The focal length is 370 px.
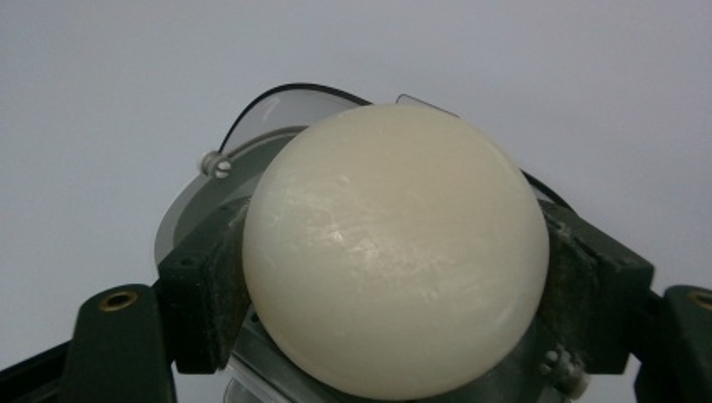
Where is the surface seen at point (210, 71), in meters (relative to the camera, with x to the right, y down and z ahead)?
(-0.088, -0.079, 0.222)

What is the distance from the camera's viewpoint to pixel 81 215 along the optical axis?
0.611 feet

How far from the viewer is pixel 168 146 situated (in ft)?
0.65

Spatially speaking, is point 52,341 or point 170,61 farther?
point 170,61

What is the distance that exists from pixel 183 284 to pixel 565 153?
16.4cm

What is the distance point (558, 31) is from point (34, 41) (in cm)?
35.0

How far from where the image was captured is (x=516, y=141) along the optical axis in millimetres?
170

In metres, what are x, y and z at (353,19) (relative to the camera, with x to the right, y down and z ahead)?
(-0.001, -0.112, 0.224)

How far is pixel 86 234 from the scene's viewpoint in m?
0.18

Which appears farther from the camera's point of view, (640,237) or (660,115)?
(660,115)

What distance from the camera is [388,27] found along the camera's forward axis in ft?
0.71

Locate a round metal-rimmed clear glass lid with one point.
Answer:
[277,113]

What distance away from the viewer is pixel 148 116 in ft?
0.69

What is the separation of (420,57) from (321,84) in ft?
0.19

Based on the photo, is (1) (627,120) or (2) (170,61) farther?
(2) (170,61)

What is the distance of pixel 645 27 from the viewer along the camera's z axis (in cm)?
19.0

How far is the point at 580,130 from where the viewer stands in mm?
168

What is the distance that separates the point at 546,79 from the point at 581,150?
4.4 centimetres
